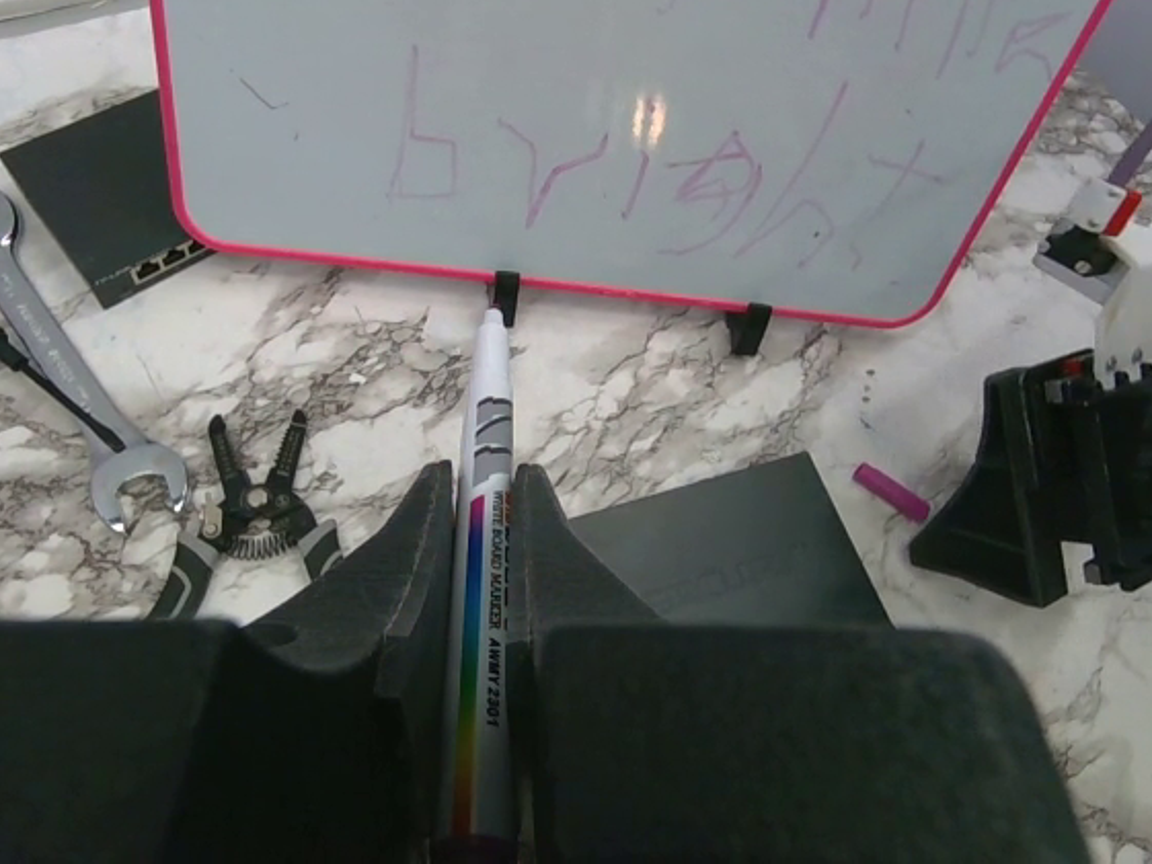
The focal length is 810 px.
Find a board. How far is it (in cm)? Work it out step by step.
Pixel: (711, 93)
Edges: (163, 102), (1048, 102)
Apparent size = 1048 − 163 = 885 px
Real size ≈ 42.0 cm
Depth = focal length × real size ÷ apparent size = 810 × 42.0 ÷ 885 = 38.4 cm
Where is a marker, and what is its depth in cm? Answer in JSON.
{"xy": [473, 828], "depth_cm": 9.4}
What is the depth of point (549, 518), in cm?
11.5
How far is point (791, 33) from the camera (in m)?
0.361
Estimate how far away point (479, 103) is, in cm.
37.6
